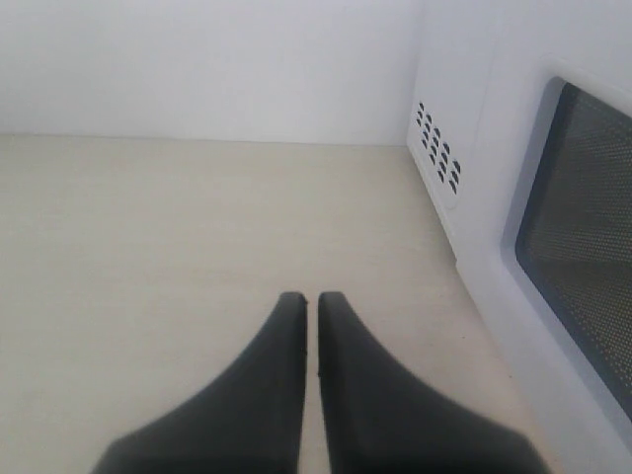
Prompt: what is distance of pixel (141, 216) to the camera
Answer in inches.
Response: Approx. 19.5 in.

Prompt: Could you work out the distance between pixel (48, 389) and pixel (183, 201)? Answer in inches.
Response: Approx. 9.6 in.

Prompt: What distance is pixel (183, 201) from the camera at? Answer in inches.
Response: Approx. 20.5 in.

Prompt: Find the distance between pixel (141, 216) and pixel (100, 226). Answer in inches.
Response: Approx. 1.5 in.

Prompt: How far away does pixel (379, 382) sit from the point where this was shot? Answer in inches.
Response: Approx. 2.8 in.

Prompt: Estimate how far pixel (592, 139) lies from pixel (379, 382) in the physical scene. Answer in inches.
Response: Approx. 9.2 in.

Prompt: Depth of pixel (402, 185) from the viewer? Answer in inches.
Response: Approx. 22.6 in.

Prompt: What's the distance from my viewpoint to pixel (48, 389)? Answer in inches.
Response: Approx. 12.4 in.

